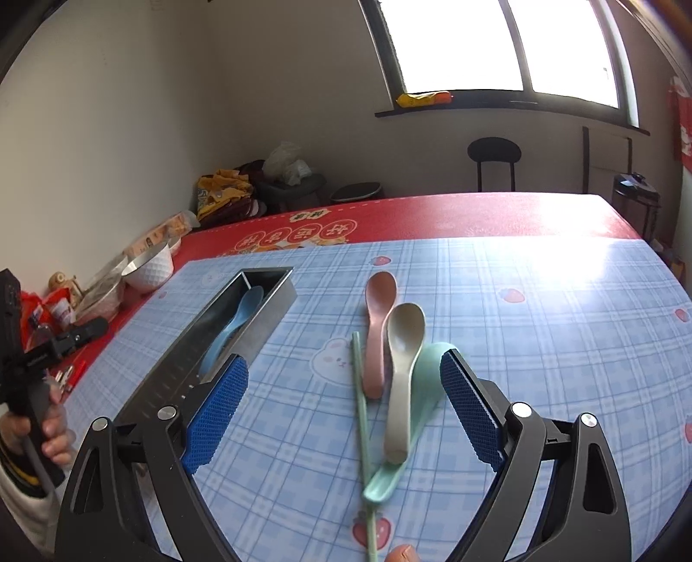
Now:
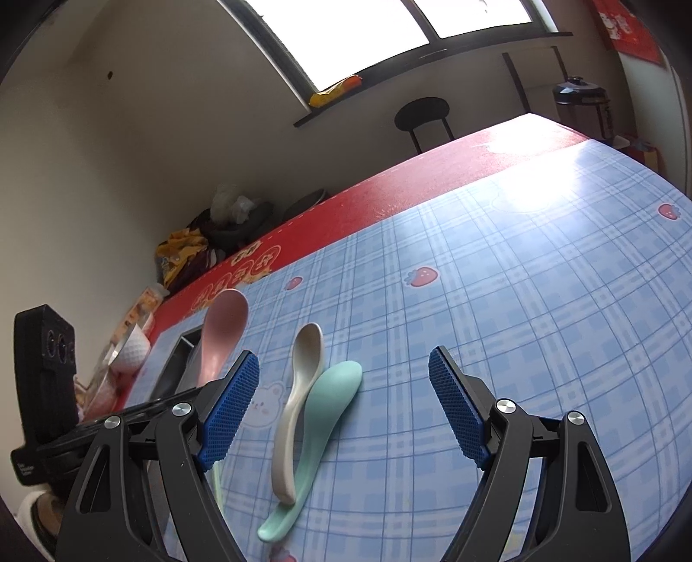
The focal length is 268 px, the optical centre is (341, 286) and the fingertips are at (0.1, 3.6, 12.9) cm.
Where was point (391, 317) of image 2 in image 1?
[488, 318]
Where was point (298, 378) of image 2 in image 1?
[399, 346]
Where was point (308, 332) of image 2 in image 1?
[407, 309]
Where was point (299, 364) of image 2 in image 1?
[398, 334]
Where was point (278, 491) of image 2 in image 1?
[393, 450]
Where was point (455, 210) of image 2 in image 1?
[535, 253]
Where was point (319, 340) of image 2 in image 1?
[422, 319]
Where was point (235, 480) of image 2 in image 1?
[311, 436]
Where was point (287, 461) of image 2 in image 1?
[407, 419]
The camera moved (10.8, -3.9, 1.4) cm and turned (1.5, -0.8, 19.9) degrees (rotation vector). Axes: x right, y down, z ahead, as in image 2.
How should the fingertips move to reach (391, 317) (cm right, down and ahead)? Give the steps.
In image 1: (488, 318)
Lens distortion: too large to triangulate
Depth by eye ≈ 21.3 cm
Right of the camera = (x − centre x) × depth / focal length = (391 − 341) × 21.3 / 268 = 4.0 cm
Down from the camera = (y − centre y) × depth / focal length = (317 − 286) × 21.3 / 268 = 2.5 cm
From the fingertips = (right, down, depth) − fingertips = (4.0, 2.5, 21.3) − (0.1, 3.6, 12.9) = (3.9, -1.1, 8.4) cm
Is that point where the fingertips would close? no
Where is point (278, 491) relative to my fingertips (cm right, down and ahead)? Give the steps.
In image 1: (393, 450)
Lens distortion: too large to triangulate
Depth by eye ≈ 12.4 cm
Right of the camera ≈ -3.8 cm
Down from the camera ≈ 12.4 cm
From the fingertips = (right, down, depth) − fingertips = (-3.8, 12.4, 12.4) − (0.1, 3.6, 12.9) = (-3.9, 8.8, -0.5) cm
Is that point where the fingertips would close? no
